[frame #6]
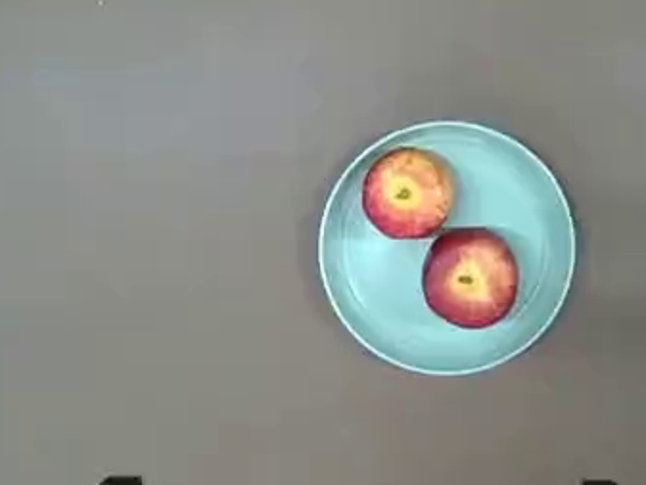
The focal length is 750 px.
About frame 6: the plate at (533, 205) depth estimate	572 mm
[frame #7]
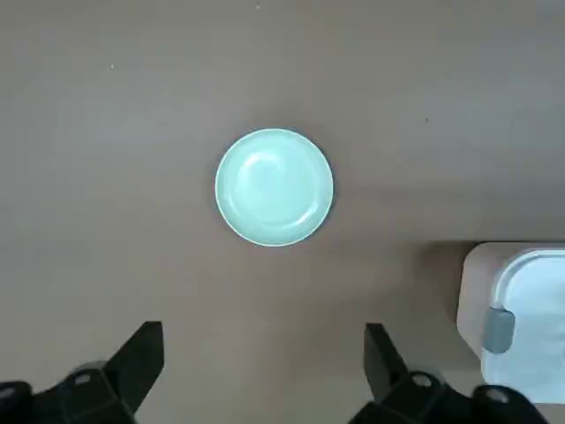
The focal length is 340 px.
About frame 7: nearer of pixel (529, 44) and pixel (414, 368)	pixel (529, 44)
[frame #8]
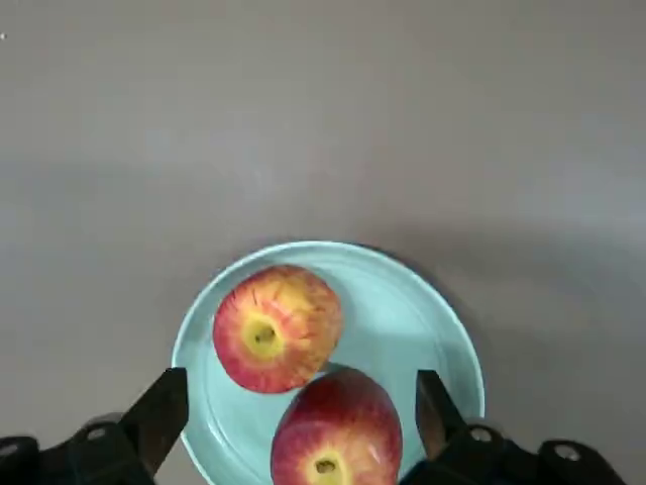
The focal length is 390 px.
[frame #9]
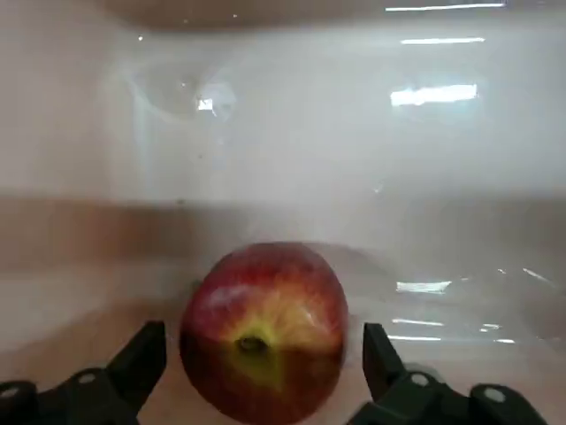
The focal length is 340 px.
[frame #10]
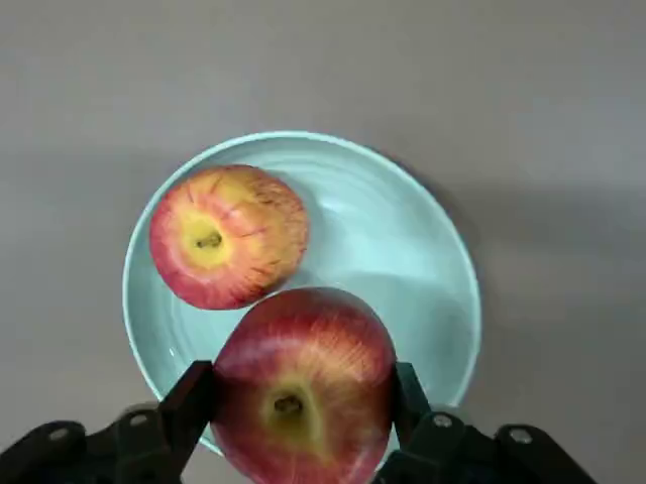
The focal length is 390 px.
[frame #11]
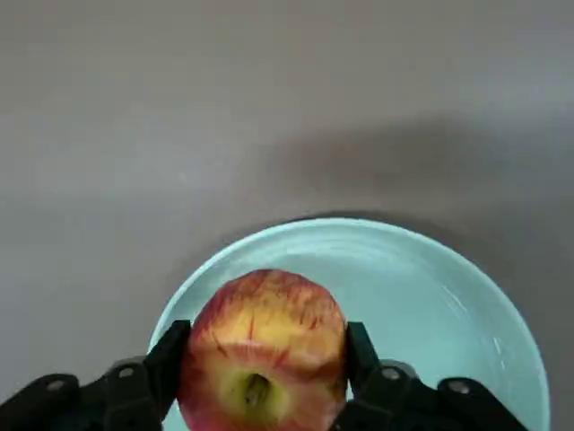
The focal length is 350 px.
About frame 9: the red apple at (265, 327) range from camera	133 mm
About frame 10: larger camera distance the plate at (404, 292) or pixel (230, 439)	the plate at (404, 292)
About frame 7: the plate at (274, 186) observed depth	594 mm
